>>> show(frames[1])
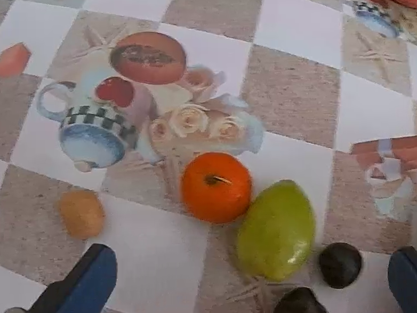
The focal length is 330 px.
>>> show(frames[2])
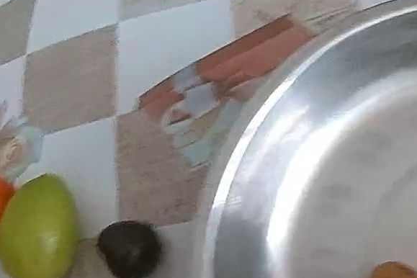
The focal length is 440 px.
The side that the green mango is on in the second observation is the left.
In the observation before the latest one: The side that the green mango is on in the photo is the right.
